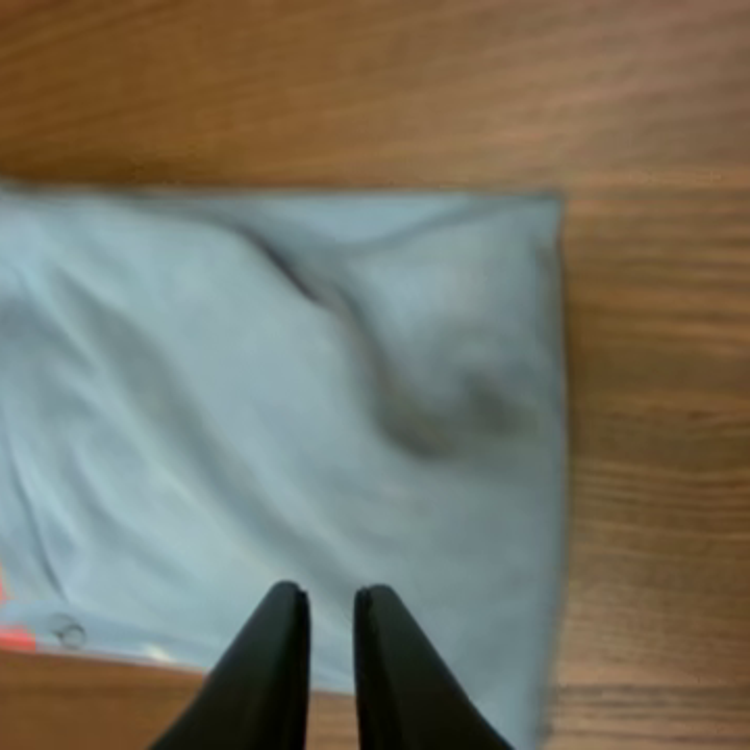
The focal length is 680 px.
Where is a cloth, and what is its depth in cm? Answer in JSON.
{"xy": [65, 409], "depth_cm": 26.6}
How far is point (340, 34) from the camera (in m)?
0.218
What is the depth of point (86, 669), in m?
0.301
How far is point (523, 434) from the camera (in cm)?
22.3
